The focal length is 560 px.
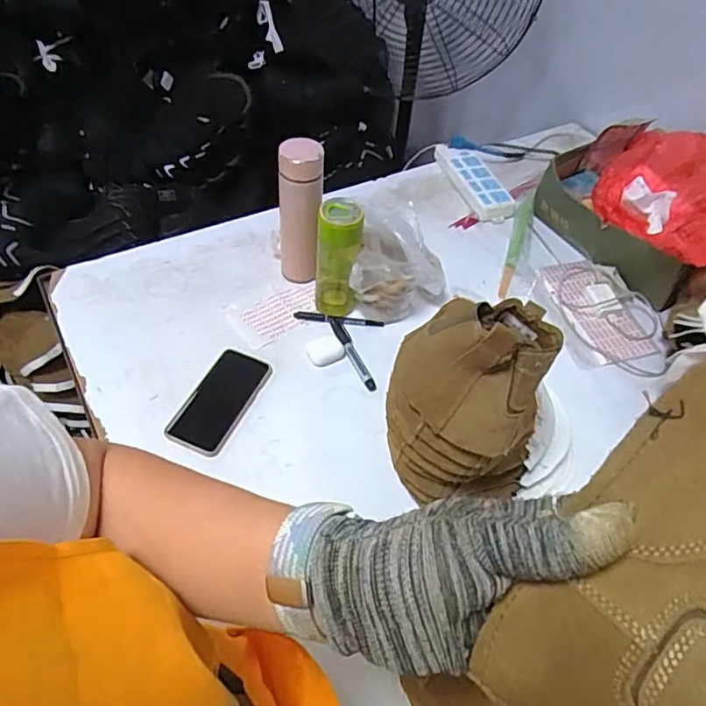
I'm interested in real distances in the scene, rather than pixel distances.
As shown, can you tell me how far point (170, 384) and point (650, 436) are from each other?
0.68m

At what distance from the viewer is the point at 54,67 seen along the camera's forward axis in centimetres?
164.7

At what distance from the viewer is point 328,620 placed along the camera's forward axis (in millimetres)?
259

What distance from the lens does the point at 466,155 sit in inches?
48.61

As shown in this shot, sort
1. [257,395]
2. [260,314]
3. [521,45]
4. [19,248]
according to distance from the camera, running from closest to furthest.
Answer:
[257,395] < [260,314] < [521,45] < [19,248]

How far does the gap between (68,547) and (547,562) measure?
0.695 feet

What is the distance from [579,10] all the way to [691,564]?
4.905ft

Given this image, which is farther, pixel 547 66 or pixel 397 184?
pixel 547 66

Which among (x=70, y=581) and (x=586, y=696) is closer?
(x=586, y=696)

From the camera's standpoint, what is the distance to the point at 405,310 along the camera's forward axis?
0.93 metres

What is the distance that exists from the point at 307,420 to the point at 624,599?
0.61 m

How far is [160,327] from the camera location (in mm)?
877

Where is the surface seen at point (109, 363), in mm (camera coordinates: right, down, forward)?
(-352, 16, 812)

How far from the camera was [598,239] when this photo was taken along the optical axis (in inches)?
41.34

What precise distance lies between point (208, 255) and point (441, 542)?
0.86 metres

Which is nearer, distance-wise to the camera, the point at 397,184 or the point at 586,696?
the point at 586,696

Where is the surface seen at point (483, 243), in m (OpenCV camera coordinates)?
(0.255, -0.214, 1.099)

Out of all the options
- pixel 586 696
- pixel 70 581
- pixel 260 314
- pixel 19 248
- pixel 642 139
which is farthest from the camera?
pixel 19 248

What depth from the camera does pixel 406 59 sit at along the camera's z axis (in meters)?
1.50

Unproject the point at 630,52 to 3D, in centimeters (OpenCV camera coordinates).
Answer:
(70.2, -76.1, 142.0)

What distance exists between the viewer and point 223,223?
106.2 cm

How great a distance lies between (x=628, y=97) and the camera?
58.95 inches

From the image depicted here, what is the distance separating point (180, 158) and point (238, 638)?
5.039 feet
